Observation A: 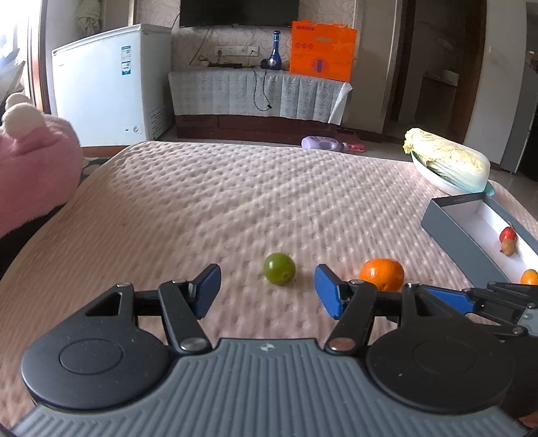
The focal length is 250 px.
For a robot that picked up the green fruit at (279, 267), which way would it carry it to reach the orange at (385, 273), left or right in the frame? Right.
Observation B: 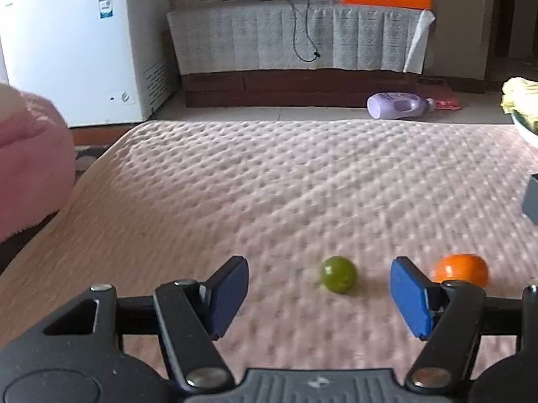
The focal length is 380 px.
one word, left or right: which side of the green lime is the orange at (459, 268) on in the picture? Right.
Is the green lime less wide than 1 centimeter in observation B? No.
